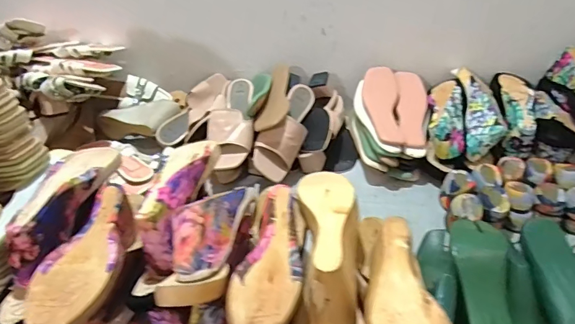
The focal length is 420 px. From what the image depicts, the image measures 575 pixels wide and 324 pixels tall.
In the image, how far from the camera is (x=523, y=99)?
935 mm

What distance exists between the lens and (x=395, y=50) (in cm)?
105.1

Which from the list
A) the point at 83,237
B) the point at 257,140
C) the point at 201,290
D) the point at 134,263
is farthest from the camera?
the point at 257,140

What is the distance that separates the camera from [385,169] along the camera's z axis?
2.909 feet

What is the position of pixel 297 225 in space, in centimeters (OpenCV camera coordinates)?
(1.5, 9.4, 62.3)

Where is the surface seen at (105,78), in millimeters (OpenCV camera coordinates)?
(-464, -213, 1062)

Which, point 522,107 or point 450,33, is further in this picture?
point 450,33

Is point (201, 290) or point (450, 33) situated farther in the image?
point (450, 33)

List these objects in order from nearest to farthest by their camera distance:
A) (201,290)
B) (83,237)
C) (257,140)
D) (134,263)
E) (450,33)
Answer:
(201,290) → (83,237) → (134,263) → (257,140) → (450,33)

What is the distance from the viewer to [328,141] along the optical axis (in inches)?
35.29

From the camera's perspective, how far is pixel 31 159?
68.7cm

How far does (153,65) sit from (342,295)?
0.831 meters

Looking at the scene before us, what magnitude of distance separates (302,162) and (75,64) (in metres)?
0.578

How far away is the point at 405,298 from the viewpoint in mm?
447

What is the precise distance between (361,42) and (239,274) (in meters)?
0.750

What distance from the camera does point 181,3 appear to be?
3.322 ft

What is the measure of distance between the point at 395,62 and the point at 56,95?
79.2 centimetres

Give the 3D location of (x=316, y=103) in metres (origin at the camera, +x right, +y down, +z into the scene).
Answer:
(0.072, -0.141, 1.016)

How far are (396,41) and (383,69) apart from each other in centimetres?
10.3

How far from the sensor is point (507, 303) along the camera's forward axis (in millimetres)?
602

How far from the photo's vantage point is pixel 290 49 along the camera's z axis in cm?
101.9

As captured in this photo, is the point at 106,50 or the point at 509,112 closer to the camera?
the point at 509,112

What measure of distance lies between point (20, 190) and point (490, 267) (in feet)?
2.467
